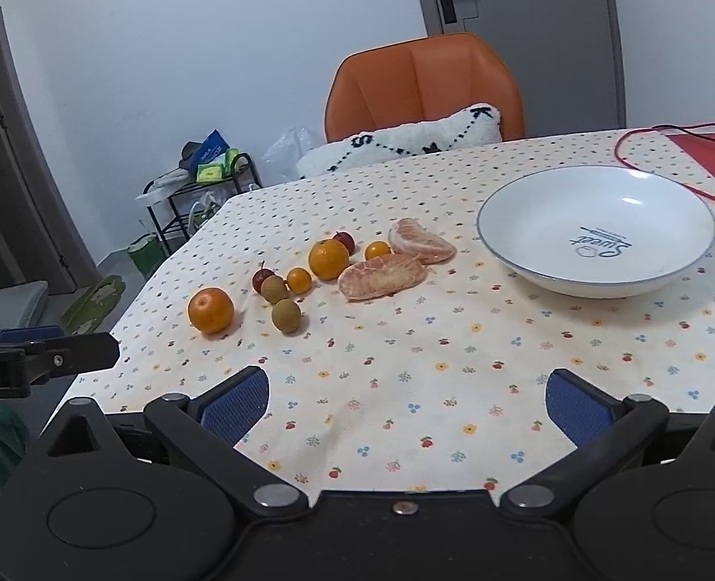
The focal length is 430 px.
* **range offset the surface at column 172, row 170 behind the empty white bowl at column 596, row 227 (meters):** 1.87
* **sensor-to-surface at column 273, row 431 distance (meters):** 0.28
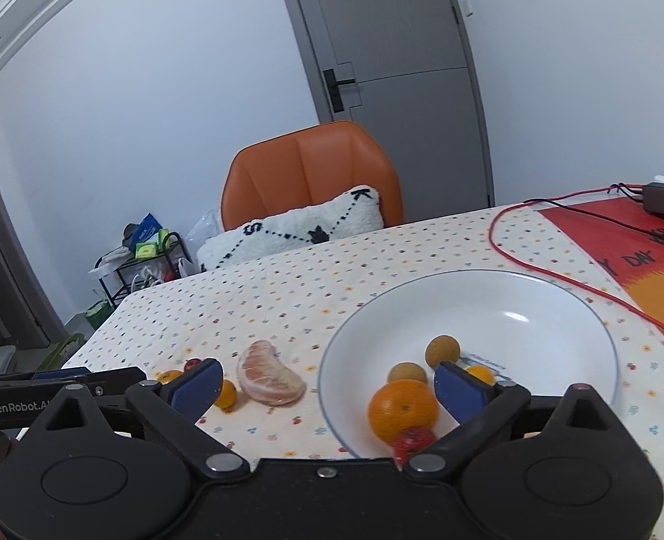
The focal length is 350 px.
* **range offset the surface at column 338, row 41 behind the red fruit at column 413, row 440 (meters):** 1.35
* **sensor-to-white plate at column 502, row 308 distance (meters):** 0.27
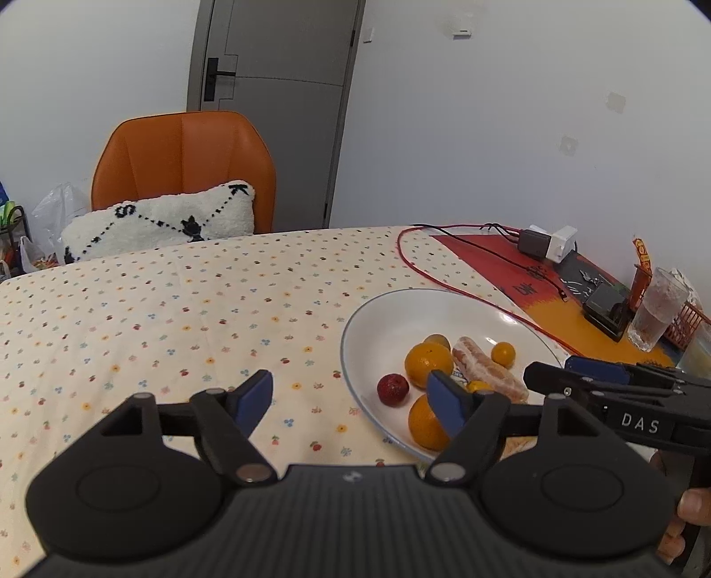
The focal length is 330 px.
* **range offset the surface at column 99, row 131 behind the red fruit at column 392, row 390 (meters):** 0.91
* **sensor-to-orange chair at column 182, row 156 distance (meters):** 0.73
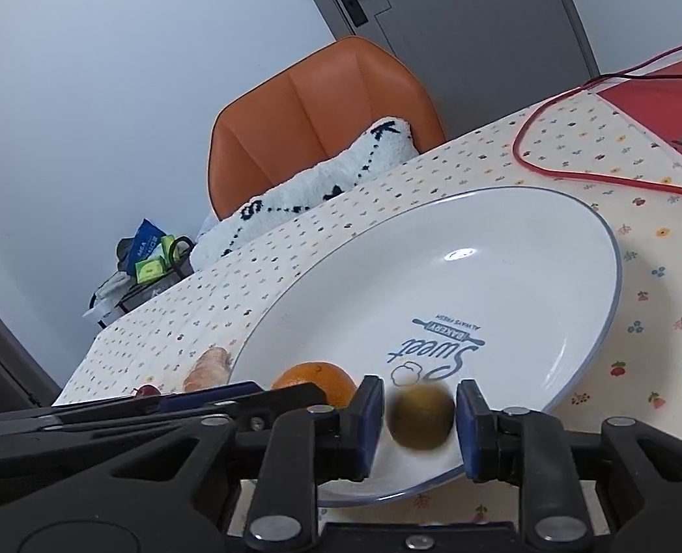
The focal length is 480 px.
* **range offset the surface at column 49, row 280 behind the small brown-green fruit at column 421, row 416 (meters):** 2.30
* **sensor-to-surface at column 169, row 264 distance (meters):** 2.05
